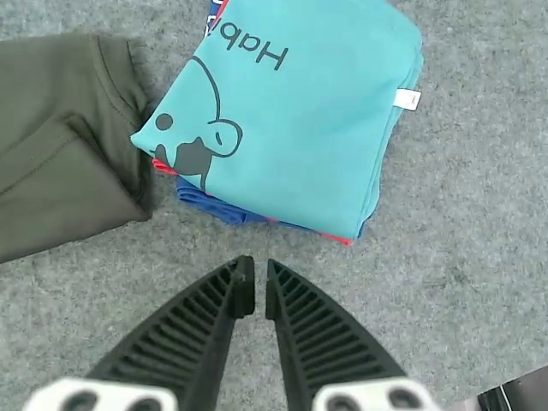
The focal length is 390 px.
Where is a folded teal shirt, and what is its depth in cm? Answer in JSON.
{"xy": [291, 112], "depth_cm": 23.7}
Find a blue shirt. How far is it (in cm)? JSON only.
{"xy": [210, 205], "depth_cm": 27.2}
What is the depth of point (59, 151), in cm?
26.4
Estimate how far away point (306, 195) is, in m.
0.229
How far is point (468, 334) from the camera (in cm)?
32.4
